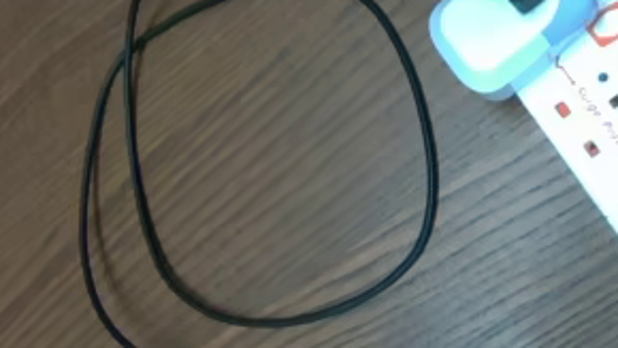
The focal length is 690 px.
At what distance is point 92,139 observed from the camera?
454mm

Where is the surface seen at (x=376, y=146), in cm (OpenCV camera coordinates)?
(3.7, -1.5, 37.6)

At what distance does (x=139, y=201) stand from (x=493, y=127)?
220 mm

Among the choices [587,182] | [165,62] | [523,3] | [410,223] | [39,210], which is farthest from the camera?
[39,210]

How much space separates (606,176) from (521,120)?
5.7 centimetres

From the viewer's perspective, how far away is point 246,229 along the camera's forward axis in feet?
1.33

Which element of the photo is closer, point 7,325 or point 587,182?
point 587,182

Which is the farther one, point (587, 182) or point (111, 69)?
point (111, 69)

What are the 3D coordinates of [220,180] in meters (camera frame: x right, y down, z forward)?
(-0.051, 0.004, 0.416)

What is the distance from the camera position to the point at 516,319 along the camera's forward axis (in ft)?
1.10

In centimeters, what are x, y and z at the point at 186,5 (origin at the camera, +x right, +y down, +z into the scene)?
(-7.4, -10.3, 43.6)

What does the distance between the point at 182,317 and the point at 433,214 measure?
0.17 metres

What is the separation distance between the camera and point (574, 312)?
325 mm

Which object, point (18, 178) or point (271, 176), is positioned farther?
point (18, 178)

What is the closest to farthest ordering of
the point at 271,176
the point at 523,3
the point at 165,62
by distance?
1. the point at 523,3
2. the point at 271,176
3. the point at 165,62

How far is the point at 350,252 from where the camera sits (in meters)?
0.38

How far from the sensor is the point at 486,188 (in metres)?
0.35

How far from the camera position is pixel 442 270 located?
0.35 metres

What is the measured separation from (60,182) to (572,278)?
1.067 feet

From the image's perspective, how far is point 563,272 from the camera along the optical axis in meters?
0.33

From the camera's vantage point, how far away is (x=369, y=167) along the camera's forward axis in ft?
1.24

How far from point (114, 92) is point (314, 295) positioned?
187mm

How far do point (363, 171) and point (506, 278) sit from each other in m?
0.10
